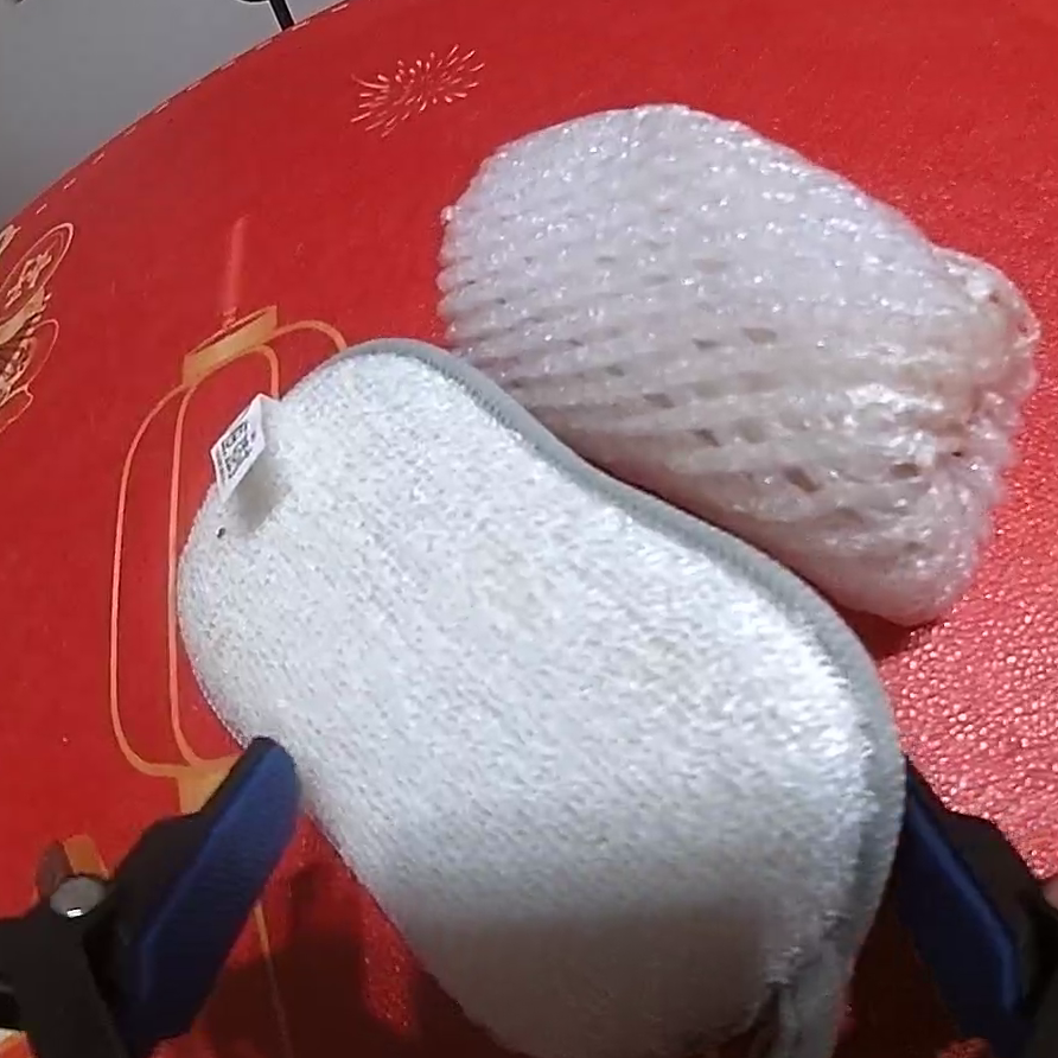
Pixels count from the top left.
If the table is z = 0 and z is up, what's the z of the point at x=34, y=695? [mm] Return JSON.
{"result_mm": 0}
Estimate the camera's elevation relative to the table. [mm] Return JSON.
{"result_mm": 131}
